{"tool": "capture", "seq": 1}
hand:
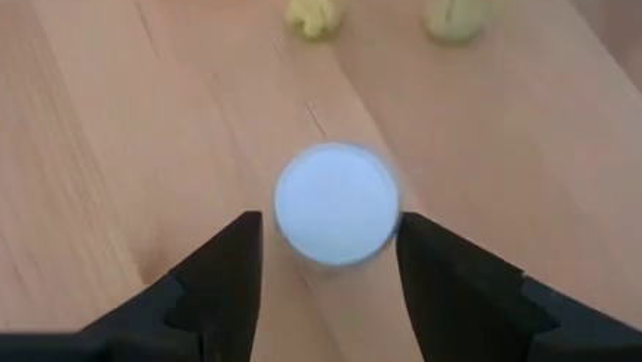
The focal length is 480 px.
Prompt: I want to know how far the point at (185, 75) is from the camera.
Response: Around 174mm

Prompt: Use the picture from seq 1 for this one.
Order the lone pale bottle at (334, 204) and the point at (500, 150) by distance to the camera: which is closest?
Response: The lone pale bottle at (334, 204)

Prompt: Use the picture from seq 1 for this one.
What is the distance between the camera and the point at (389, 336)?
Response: Around 156mm

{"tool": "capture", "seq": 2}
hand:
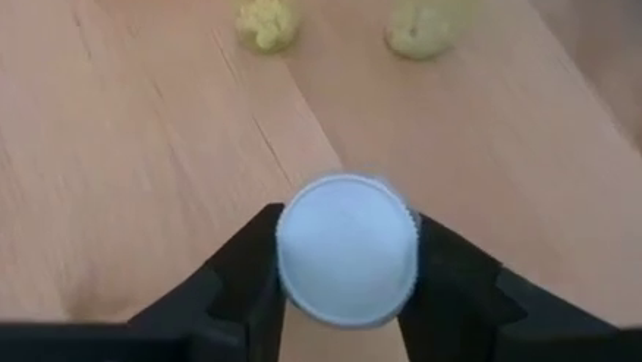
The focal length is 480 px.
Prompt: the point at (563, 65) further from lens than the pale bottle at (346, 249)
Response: Yep

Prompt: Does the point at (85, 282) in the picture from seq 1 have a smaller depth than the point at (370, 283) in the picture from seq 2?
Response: Nope

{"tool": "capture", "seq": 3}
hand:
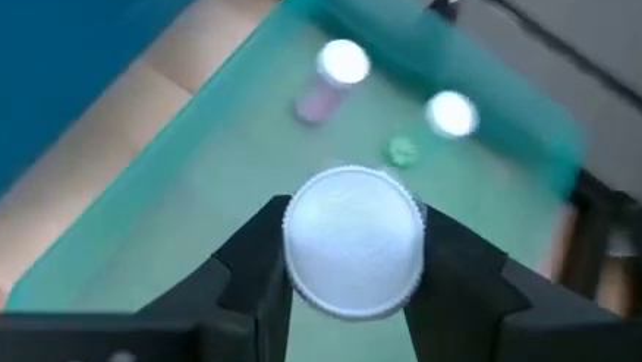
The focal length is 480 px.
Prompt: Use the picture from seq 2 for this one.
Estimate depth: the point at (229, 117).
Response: Around 156mm

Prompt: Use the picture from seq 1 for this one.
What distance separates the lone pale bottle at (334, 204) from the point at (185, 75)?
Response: Around 100mm

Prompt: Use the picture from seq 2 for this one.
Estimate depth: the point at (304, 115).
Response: Around 159mm

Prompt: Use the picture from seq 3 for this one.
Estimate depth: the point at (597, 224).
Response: Around 337mm

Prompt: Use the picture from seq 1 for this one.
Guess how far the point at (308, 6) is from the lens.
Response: Around 161mm

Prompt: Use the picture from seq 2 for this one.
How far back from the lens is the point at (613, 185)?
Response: Around 164mm

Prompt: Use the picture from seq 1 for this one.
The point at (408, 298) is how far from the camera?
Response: Around 101mm

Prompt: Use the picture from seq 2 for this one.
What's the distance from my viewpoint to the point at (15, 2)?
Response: Around 158mm

